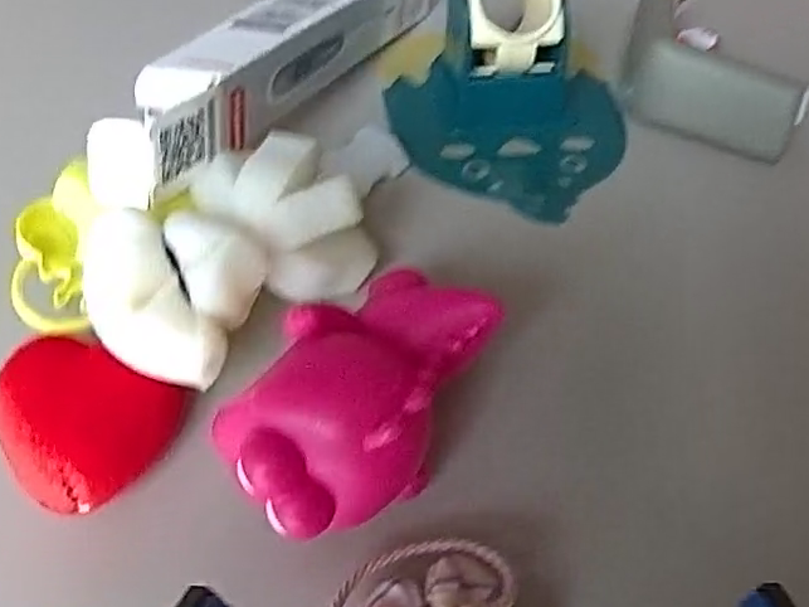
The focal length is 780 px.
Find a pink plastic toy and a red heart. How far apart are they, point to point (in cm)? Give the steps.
Pink plastic toy: at (354, 408), depth ≈ 13.8 cm
Red heart: at (83, 427), depth ≈ 14.9 cm
Offset across the image ≈ 6.2 cm
Depth offset = 14.9 − 13.8 = 1.1 cm
Total distance = √(offset across the image² + depth offset²) = √(6.2² + 1.1²) = 6.3 cm
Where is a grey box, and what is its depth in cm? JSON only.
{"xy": [719, 100], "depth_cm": 22.5}
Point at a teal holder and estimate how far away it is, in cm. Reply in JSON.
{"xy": [511, 112], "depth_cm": 23.5}
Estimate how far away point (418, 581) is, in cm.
15.6
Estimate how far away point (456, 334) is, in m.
0.16
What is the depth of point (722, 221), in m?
0.22
